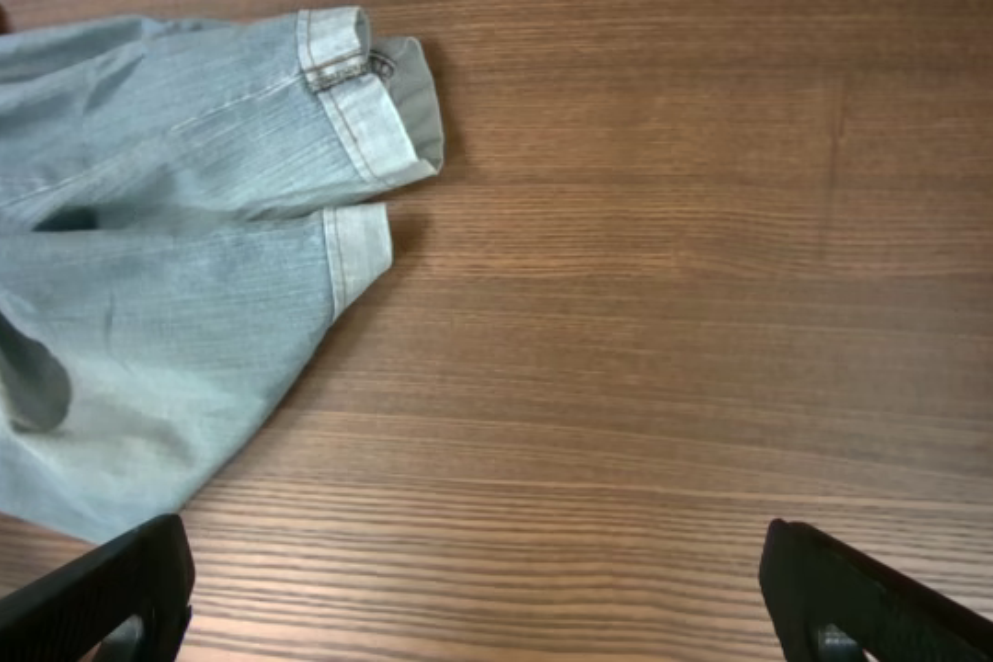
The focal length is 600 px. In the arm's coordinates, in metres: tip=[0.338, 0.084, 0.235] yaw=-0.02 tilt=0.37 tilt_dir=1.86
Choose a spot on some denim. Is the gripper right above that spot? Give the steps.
Denim: pixel (149, 157)
Going straight down, the gripper lands at: (542, 358)
Gap right in the picture ≈ -0.226 m
Gap up in the picture ≈ 0.113 m
Picture right, in the arm's axes = (cos(yaw), sin(yaw)) = (cos(-0.02), sin(-0.02)) = (1.000, -0.020)
Picture up, in the arm's axes = (-sin(yaw), cos(yaw)) = (0.020, 1.000)
Move = gap right · picture right + gap up · picture up = -0.226 · (1.000, -0.020) + 0.113 · (0.020, 1.000) = (-0.224, 0.118) m
New position = tip + move = (0.338, 0.084) + (-0.224, 0.118) = (0.114, 0.202) m
Distance to move = √((-0.224)² + 0.118²) = 0.253 m
Lined up (within 0.02 m)? 0.253 ≥ 0.02, so no
